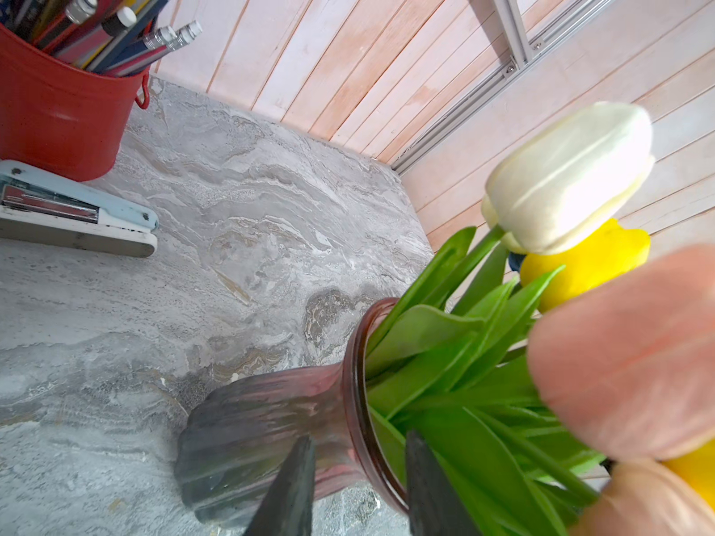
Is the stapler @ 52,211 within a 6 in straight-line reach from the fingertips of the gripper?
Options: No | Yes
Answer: No
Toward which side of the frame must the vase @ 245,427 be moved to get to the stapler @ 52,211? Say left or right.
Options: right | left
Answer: left
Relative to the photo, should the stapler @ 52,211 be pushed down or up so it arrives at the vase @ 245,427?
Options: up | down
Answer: down
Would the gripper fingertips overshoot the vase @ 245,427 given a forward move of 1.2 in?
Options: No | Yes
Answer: No
